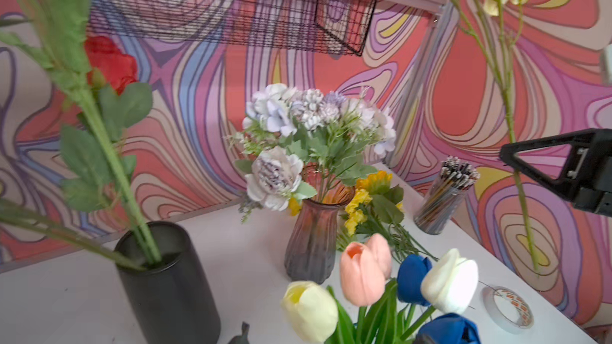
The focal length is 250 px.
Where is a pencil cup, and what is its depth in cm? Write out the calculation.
Pixel: (444, 198)
Edge pixels: (423, 231), (450, 187)
Span in pixels = sqrt((450 - 423)^2 + (231 - 187)^2) = 52 px
True span ≈ 13.8 cm
Depth = focal length * true span / span in pixels = 250 * 13.8 / 52 = 66.3 cm
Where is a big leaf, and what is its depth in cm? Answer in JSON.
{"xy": [81, 153], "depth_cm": 24.7}
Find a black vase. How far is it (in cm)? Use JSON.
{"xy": [169, 290], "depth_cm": 27.2}
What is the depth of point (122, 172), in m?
0.259
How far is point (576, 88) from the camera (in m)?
0.519
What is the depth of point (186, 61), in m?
0.443
